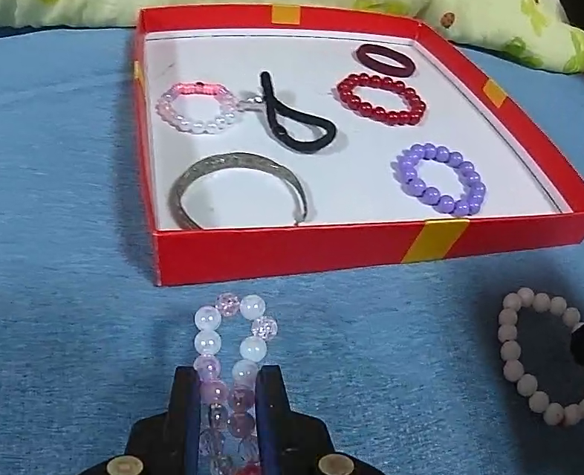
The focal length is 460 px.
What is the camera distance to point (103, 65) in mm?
311

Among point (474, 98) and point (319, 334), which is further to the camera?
point (474, 98)

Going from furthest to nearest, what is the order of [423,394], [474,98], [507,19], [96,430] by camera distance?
[507,19] → [474,98] → [423,394] → [96,430]

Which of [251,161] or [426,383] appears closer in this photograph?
[426,383]

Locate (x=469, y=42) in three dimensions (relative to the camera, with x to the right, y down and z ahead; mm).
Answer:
(206, -218, 456)

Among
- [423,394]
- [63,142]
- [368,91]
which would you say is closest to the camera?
[423,394]

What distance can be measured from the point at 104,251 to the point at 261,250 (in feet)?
0.235

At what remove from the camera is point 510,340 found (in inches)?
7.48

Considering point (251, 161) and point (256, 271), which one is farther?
point (251, 161)

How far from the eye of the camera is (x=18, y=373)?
14.3 centimetres

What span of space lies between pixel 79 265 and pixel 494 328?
0.191 metres

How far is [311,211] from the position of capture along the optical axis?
0.225 meters

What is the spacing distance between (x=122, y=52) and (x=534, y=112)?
379mm

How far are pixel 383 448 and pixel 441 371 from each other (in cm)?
4.4

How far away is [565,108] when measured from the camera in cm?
43.3

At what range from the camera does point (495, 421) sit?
6.56 inches

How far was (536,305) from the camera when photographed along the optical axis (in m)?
0.209

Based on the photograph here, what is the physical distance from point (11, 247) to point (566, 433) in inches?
10.63

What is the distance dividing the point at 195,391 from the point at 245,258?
7.9cm

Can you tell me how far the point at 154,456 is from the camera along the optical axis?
0.267ft

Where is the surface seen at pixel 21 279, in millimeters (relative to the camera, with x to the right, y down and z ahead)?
(-116, 17, 171)

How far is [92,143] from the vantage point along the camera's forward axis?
0.790ft

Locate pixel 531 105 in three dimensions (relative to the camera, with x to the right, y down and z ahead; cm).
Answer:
(24.4, -13.2, 40.0)
